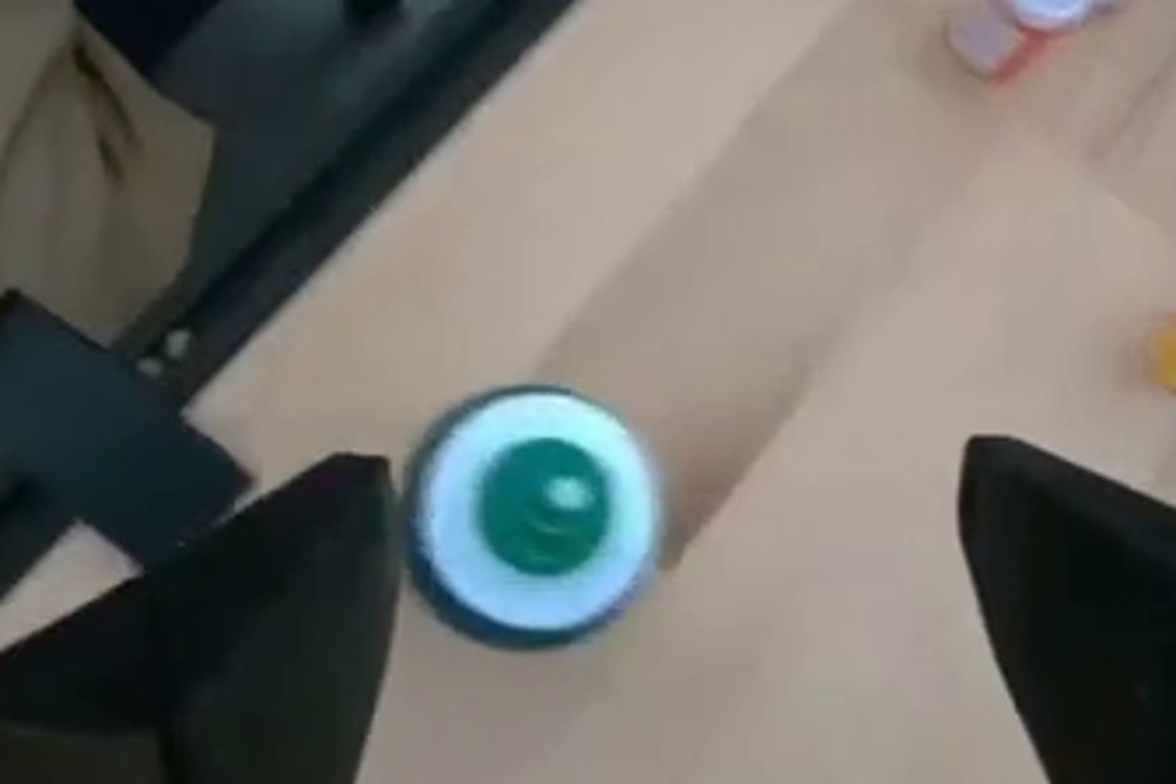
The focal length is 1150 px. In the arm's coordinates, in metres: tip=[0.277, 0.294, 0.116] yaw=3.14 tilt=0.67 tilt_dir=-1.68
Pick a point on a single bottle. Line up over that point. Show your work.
Single bottle: pixel (533, 512)
Going straight down, the gripper lands at: (651, 505)
Offset right in the picture ≈ -0.013 m
Offset up in the picture ≈ -0.001 m
Picture right, in the arm's axes = (cos(yaw), sin(yaw)) = (cos(3.14), sin(3.14)) = (-1.000, 0.002)
Picture up, in the arm's axes = (-sin(yaw), cos(yaw)) = (-0.002, -1.000)
Move = offset right * picture right + offset up * picture up = -0.013 * (-1.000, 0.002) + (-0.001) * (-0.002, -1.000) = (0.013, 0.001) m
Goal = tip + move = (0.277, 0.294) + (0.013, 0.001) = (0.290, 0.295) m
Distance to move = sqrt(0.013^2 + 0.001^2) = 0.013 m
Lined up to begin with (within 0.02 m)? 0.013 < 0.02, so yes
